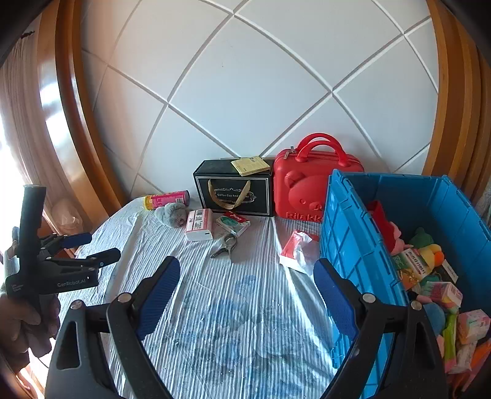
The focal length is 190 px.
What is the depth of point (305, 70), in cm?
46.2
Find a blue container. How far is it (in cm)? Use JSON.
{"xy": [358, 261], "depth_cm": 21.9}
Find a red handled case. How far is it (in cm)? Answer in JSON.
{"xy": [302, 171], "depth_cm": 52.7}
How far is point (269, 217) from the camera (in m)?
0.70
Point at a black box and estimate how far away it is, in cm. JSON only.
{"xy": [227, 183], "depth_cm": 64.3}
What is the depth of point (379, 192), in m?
0.35
